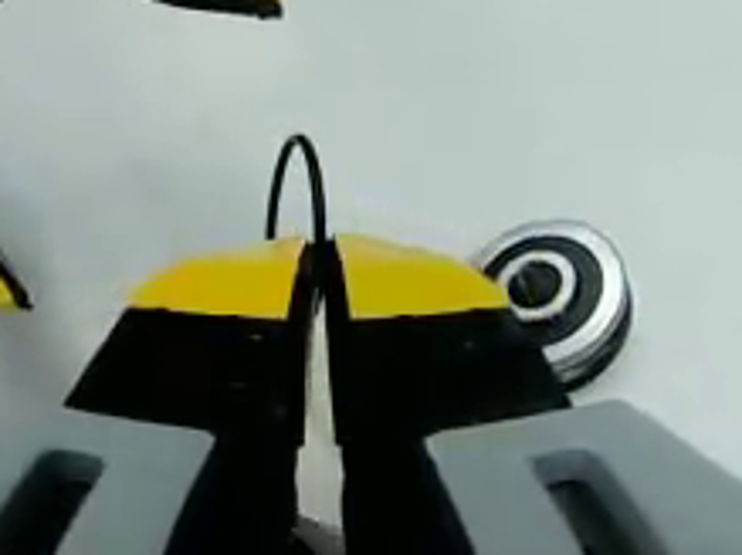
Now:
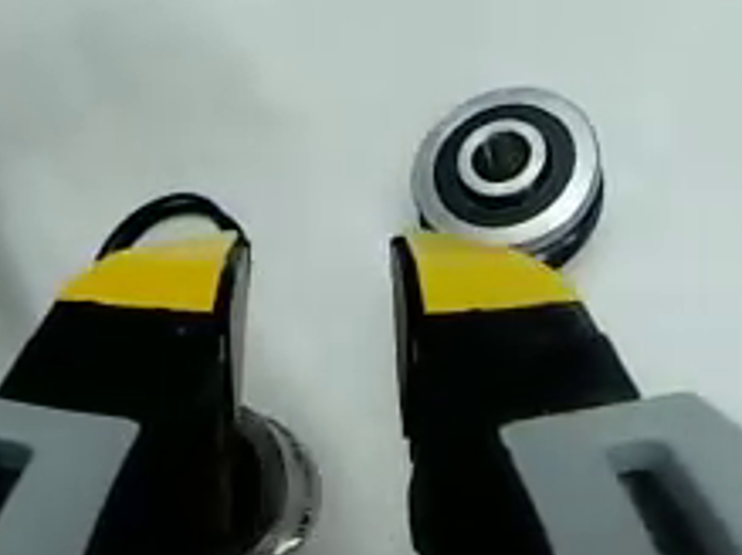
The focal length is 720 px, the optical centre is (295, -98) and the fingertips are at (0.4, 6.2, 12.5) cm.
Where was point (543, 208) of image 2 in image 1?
[575, 329]
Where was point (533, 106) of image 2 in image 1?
[563, 237]
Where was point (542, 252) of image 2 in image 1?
[576, 367]
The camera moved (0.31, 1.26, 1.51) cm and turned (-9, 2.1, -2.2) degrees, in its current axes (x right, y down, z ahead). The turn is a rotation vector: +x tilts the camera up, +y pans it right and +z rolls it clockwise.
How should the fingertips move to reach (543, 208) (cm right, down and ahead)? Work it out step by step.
Same point in image 1: (575, 329)
Lens distortion: too large to triangulate
Estimated depth ≈ 13.2 cm
Right of the camera ≈ 5.1 cm
Down from the camera ≈ 6.3 cm
Offset = (right, down, depth) − fingertips = (5.1, 6.3, 13.2) − (0.4, 6.2, 12.5) = (4.7, 0.1, 0.7) cm
If I closed now, would that point be between the fingertips? maybe
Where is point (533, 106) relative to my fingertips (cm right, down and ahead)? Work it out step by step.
Same point in image 1: (563, 237)
Lens distortion: too large to triangulate
Estimated depth ≈ 15.1 cm
Right of the camera ≈ 5.4 cm
Down from the camera ≈ 4.6 cm
Offset = (right, down, depth) − fingertips = (5.4, 4.6, 15.1) − (0.4, 6.2, 12.5) = (5.0, -1.6, 2.6) cm
If I closed now, would that point be between the fingertips? no
